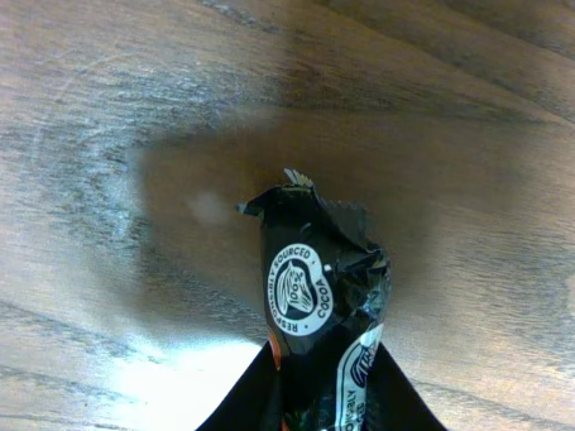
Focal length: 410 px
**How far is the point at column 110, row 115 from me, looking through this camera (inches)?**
3.2 inches or so.

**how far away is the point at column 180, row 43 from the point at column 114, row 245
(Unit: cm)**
The distance is about 4.4 centimeters.

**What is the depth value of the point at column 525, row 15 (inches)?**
3.1 inches or so.

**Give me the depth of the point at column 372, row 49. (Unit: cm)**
That's 8.0 centimeters.

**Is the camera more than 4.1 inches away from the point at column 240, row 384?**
No

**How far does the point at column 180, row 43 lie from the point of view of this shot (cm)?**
Somewhere near 7.8 centimeters.

